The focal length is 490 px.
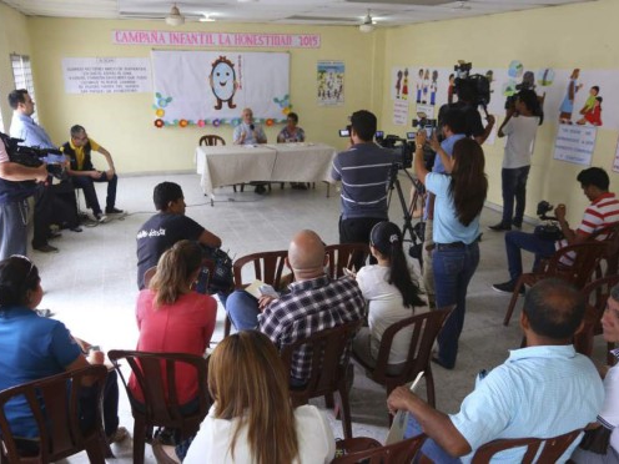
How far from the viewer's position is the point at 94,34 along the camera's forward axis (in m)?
6.99

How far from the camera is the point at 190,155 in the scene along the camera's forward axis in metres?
7.90

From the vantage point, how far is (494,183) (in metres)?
6.18

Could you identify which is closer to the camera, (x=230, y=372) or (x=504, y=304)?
(x=230, y=372)

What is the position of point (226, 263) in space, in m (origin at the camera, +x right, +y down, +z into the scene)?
(-0.51, 0.20, 3.02)

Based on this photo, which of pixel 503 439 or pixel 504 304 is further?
pixel 504 304

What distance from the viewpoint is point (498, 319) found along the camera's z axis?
133 inches

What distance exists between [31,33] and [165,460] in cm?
682

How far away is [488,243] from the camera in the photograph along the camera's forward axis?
489 cm

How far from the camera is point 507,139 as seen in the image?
529cm

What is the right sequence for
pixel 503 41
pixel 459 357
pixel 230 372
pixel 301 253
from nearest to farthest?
pixel 230 372, pixel 301 253, pixel 459 357, pixel 503 41

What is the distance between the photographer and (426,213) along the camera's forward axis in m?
3.62

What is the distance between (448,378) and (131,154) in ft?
20.7

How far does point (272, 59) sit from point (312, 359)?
6.80 m

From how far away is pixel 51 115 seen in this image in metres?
7.09

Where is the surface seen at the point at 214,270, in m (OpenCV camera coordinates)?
(-0.57, 0.23, 2.92)

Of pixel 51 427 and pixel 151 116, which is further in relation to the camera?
pixel 151 116

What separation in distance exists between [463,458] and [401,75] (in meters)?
7.30

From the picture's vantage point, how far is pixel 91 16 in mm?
6767

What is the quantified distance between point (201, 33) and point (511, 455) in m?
7.42

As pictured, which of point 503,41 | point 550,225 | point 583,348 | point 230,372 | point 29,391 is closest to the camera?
point 230,372

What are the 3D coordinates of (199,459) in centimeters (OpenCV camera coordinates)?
(-26, 54, 117)

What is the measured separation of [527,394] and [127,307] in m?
2.95
